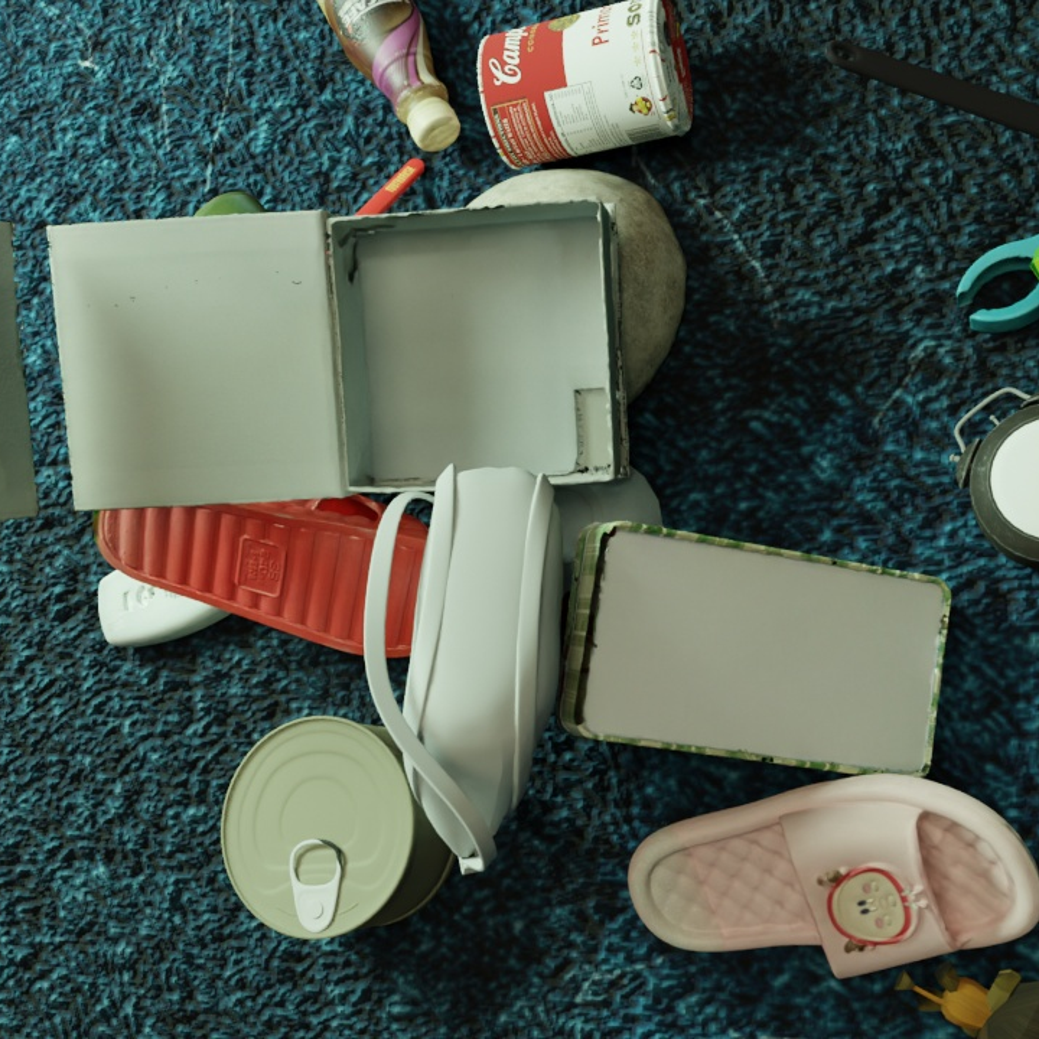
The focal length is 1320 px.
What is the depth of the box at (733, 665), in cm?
70.2
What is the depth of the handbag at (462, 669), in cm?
72.1
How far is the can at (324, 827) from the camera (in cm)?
80.6
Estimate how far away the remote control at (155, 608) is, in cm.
90.9
